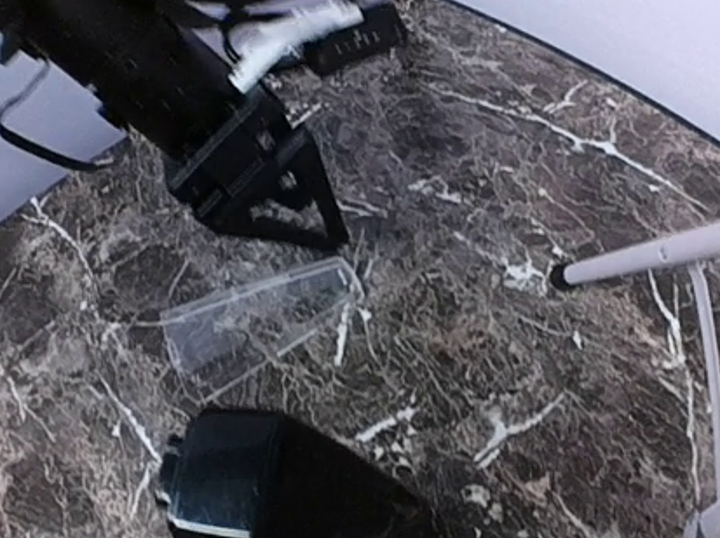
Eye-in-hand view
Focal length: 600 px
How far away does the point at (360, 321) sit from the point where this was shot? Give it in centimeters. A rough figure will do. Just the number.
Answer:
40
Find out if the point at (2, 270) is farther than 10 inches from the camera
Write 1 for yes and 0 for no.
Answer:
1
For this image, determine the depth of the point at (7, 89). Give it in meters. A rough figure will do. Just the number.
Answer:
0.51
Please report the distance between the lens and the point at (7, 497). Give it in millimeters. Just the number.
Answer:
348
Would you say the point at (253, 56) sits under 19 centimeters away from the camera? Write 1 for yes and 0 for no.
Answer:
0
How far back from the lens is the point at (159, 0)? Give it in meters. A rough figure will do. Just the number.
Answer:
0.24
